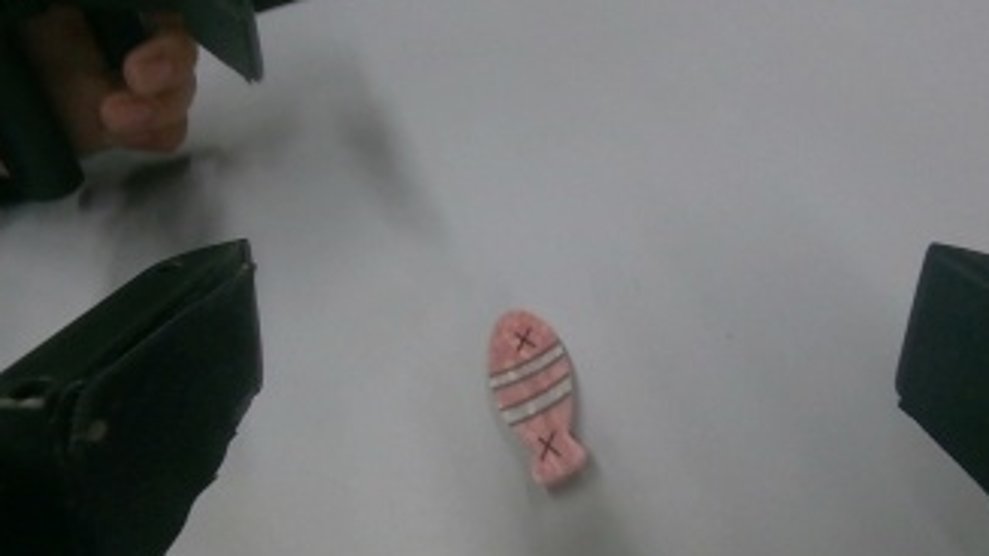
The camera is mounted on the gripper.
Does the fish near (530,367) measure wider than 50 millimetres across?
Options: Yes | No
No
